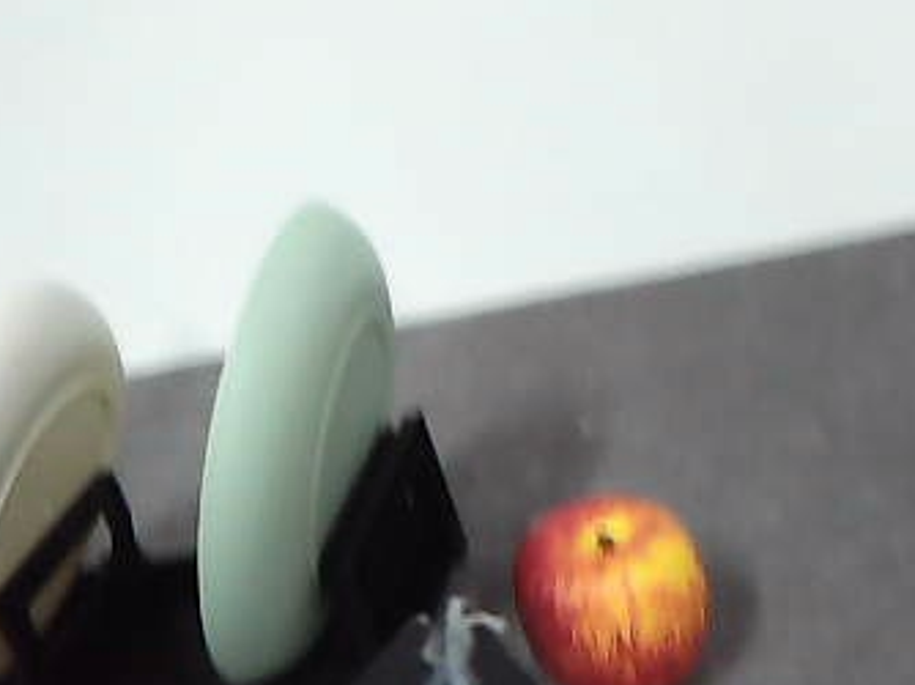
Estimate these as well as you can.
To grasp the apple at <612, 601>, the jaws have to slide right.
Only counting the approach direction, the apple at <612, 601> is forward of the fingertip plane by 0.257 metres.
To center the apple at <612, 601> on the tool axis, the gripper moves 0.053 metres to the right and 0.144 metres down.
